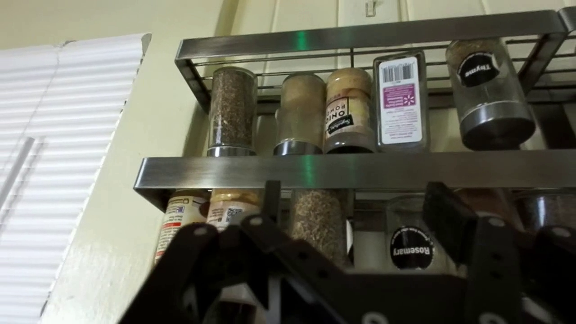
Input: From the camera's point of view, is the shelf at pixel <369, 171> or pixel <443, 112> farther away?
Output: Pixel <443, 112>
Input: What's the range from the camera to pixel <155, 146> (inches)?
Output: 13.0 inches
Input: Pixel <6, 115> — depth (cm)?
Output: 53.6 centimeters
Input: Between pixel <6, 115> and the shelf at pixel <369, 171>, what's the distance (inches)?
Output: 24.0 inches
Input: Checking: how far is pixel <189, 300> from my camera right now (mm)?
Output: 89 millimeters
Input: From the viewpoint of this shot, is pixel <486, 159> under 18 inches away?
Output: Yep
